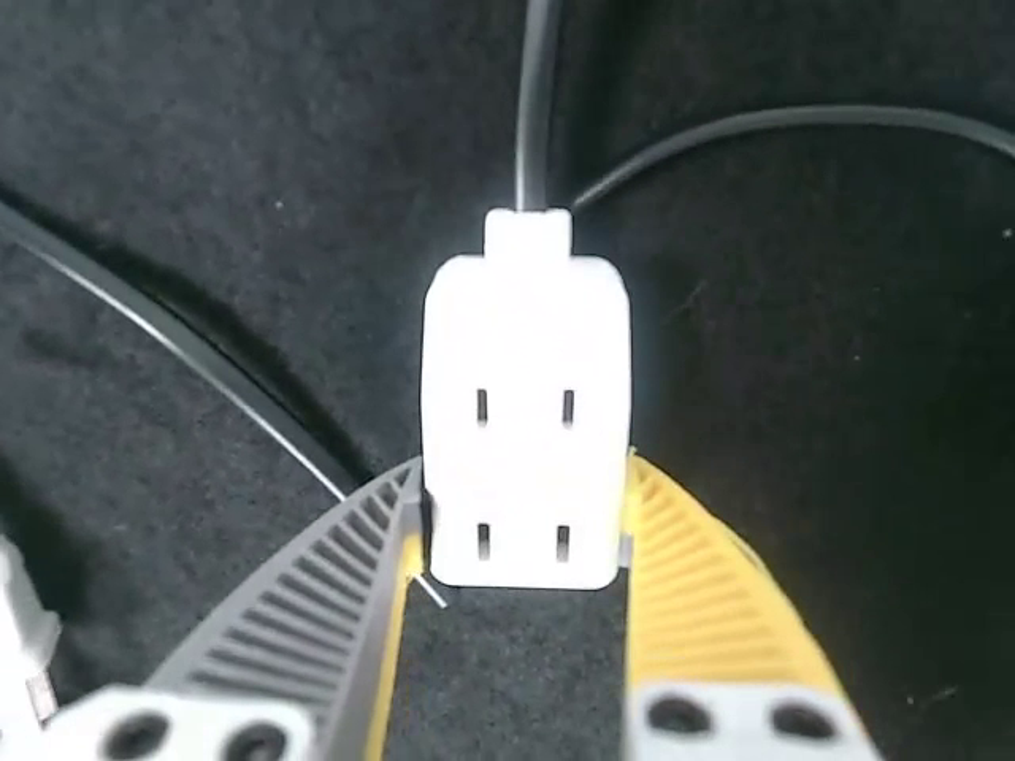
[request] From end to end, how long is the white outlet socket, in centimetres? Number only.
[reply] 5.4
[request] Am I right that the white outlet socket is wider than 1 cm? Reply YES or NO.
[reply] YES.
